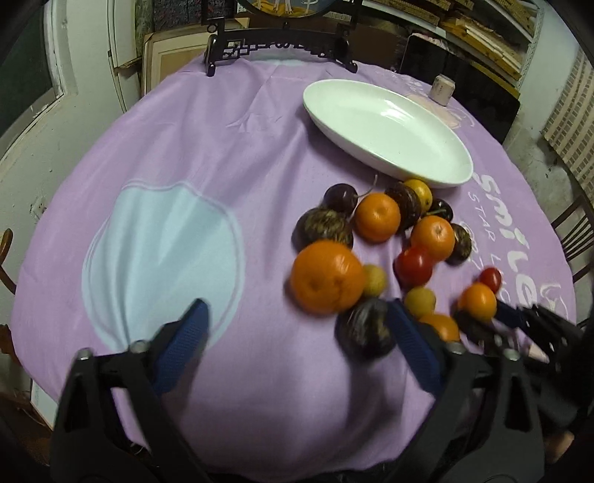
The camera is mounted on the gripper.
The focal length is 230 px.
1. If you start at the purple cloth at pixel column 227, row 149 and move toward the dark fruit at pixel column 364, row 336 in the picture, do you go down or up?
Down
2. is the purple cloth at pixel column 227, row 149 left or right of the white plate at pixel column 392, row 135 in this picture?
Left
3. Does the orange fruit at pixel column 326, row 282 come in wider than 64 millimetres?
No
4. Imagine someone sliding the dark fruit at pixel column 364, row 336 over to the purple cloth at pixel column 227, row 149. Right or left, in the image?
Left
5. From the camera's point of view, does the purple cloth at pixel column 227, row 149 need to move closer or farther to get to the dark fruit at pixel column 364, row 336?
Closer
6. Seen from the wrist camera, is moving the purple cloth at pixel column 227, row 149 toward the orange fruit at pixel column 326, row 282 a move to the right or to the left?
Right
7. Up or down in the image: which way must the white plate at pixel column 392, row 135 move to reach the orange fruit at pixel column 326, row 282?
Down
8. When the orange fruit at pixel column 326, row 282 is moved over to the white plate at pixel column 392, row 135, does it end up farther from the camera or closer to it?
Farther
